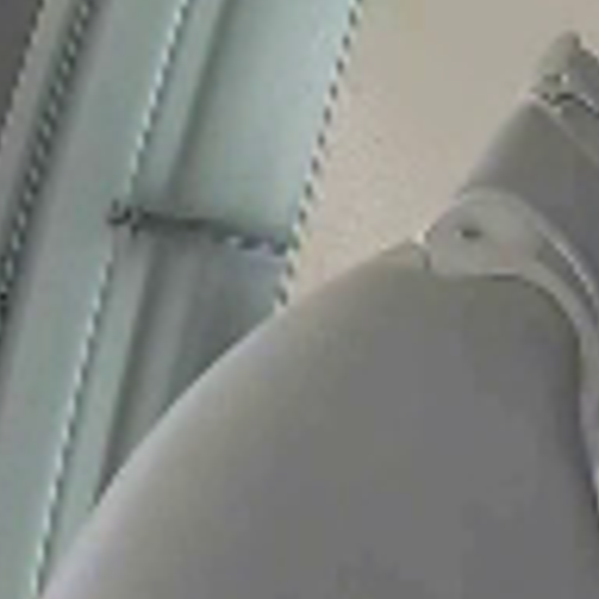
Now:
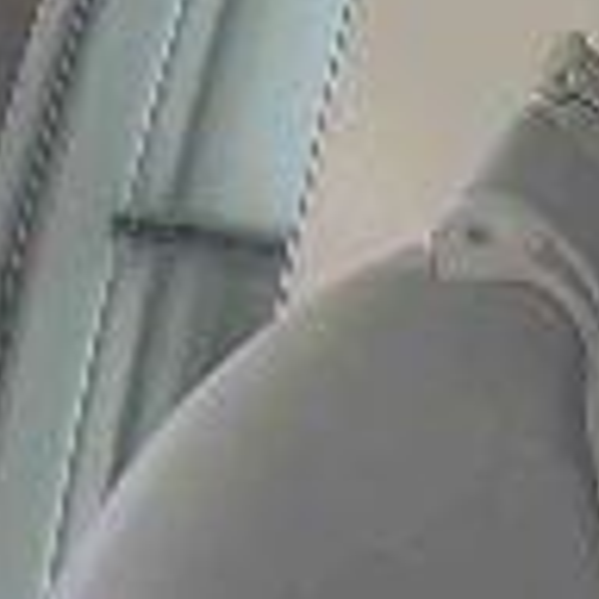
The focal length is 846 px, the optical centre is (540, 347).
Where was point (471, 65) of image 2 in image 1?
[476, 71]
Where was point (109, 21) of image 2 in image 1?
[114, 13]
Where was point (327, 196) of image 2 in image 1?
[328, 193]
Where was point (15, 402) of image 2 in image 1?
[12, 389]
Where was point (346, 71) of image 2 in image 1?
[352, 72]
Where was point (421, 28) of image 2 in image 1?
[427, 32]
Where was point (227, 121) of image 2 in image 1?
[230, 117]
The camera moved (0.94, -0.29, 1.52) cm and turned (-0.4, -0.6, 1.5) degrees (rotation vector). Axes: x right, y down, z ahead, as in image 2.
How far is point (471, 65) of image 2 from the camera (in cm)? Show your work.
In image 1: (476, 71)
Lens distortion: too large to triangulate
Depth: about 113.3 cm
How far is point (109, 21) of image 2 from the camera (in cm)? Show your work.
In image 1: (114, 13)
Lens distortion: too large to triangulate
Depth: about 182.5 cm
